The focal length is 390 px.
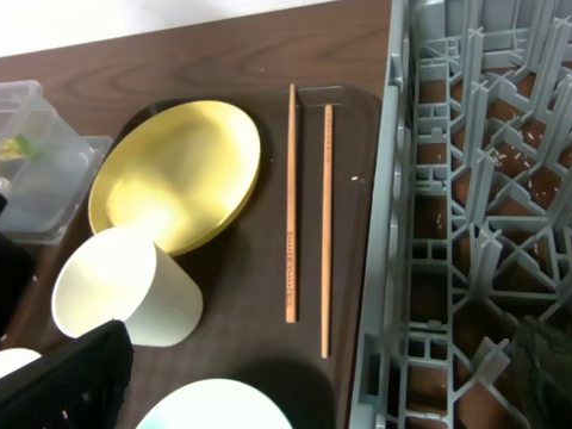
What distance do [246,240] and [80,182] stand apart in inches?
9.11

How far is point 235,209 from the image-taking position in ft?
1.137

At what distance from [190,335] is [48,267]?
0.621ft

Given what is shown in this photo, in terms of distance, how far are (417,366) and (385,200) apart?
4.47 inches

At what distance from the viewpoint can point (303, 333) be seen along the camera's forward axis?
0.282 metres

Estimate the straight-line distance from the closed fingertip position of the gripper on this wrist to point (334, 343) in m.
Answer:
0.187

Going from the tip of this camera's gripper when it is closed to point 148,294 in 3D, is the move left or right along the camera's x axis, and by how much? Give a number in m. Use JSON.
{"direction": "left", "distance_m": 0.092}

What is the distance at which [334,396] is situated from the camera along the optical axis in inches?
10.00

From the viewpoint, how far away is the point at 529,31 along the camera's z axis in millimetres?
326

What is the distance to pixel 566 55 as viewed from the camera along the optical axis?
1.045ft

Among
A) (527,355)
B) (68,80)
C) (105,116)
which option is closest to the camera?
(527,355)

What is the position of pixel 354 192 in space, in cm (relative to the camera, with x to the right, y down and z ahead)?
(5.9, -1.9, 32.8)

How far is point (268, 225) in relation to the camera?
34.1 cm

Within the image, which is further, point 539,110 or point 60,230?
point 60,230

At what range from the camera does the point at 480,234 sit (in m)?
0.191

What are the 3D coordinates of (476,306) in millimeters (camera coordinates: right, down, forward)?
(124, 60, 243)

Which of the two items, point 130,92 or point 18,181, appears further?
point 130,92

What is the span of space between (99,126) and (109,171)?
0.375ft

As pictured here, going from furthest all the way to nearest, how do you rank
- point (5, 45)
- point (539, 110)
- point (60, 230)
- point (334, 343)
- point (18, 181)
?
point (5, 45) > point (60, 230) > point (18, 181) > point (539, 110) > point (334, 343)

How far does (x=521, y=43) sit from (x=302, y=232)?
0.874ft

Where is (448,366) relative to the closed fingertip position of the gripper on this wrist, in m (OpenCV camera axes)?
(0.093, 0.059, 0.135)

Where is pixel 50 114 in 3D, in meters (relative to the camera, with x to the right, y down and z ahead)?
(-0.239, -0.102, 0.410)

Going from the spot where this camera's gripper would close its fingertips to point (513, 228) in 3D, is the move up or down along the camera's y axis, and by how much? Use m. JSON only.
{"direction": "up", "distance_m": 0.025}

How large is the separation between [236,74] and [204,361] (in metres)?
0.329

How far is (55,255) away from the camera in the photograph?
16.01 inches

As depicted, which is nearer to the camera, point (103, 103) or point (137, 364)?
point (137, 364)

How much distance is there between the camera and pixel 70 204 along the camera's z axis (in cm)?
43.4
